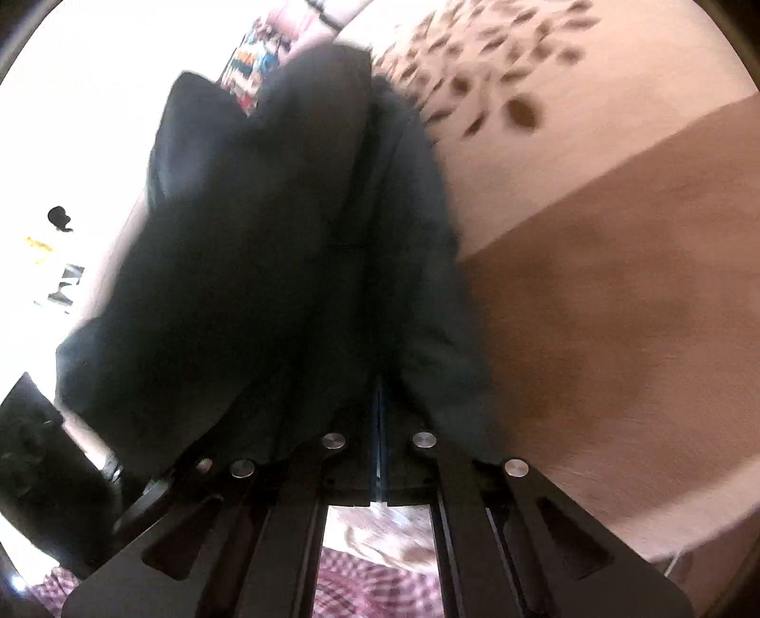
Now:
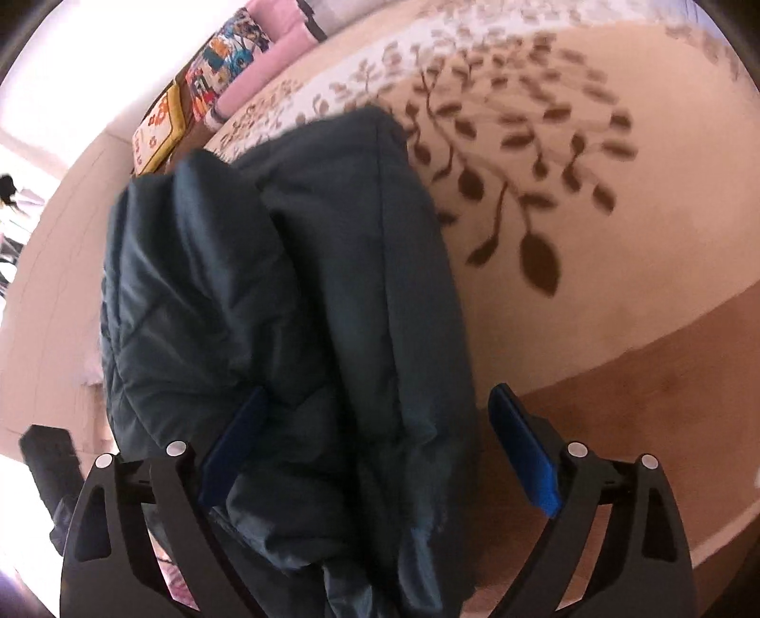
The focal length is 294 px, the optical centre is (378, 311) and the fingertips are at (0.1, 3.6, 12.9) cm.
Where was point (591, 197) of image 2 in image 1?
[560, 58]
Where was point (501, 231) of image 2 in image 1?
[489, 105]
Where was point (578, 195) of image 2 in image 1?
[549, 60]
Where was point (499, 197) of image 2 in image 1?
[484, 84]
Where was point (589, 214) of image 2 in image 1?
[560, 69]
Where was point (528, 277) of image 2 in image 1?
[515, 127]
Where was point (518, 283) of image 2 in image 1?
[507, 134]
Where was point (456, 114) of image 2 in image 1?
[445, 43]
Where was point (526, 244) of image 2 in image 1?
[509, 106]
